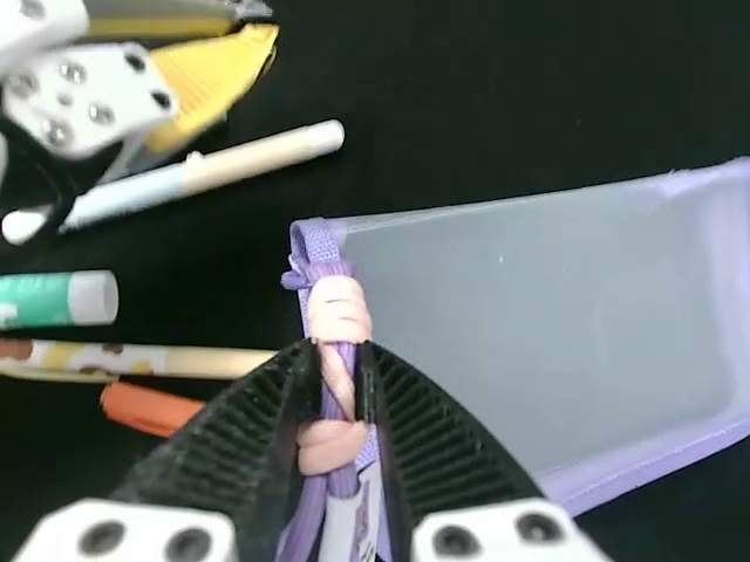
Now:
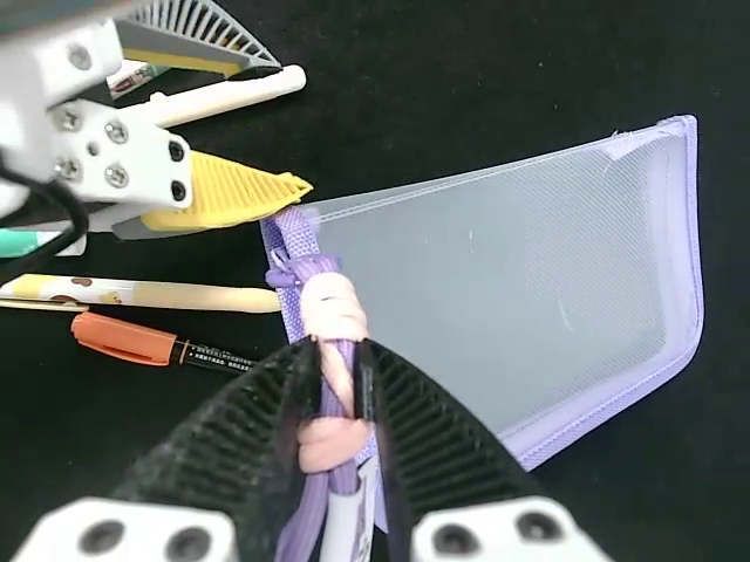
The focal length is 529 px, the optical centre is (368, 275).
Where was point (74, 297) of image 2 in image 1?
[104, 367]
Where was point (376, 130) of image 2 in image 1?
[417, 187]
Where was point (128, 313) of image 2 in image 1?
[160, 382]
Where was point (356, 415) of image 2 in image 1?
moved
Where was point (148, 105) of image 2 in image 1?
[186, 167]
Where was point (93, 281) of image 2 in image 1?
[124, 348]
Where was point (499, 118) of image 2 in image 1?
[546, 172]
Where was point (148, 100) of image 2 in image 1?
[186, 161]
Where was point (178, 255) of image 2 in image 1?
[213, 320]
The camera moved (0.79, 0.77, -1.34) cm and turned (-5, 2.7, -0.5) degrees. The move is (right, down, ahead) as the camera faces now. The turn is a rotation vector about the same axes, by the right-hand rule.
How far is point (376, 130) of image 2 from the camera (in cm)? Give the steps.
In image 1: (417, 187)
Lens distortion: small
Without the rotation = (417, 187) rotated by (5, -2.7, 0.5) degrees = (394, 139)
Shift in x = 394 - 376 = 18 px
Pixels from centre = 394 - 368 = 26 px
Depth = (focal length × move right - pixels from centre × move ahead) / shift = (529 × 0.79 - 26 × (-1.34)) / 18 = (417.91 - (-34.84)) / 18 = 452.75 / 18 = 25.2 cm
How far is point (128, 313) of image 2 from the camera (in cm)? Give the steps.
In image 1: (160, 382)
Lens distortion: small
Without the rotation = (160, 382) rotated by (5, -2.7, 0.5) degrees = (133, 334)
Shift in y = 334 - 313 = 21 px
Pixels from centre = 334 - 275 = 59 px
Depth = (focal length × move down - pixels from centre × move ahead) / shift = (529 × 0.77 - 59 × (-1.34)) / 21 = (407.33 - (-79.06)) / 21 = 486.39 / 21 = 23.2 cm
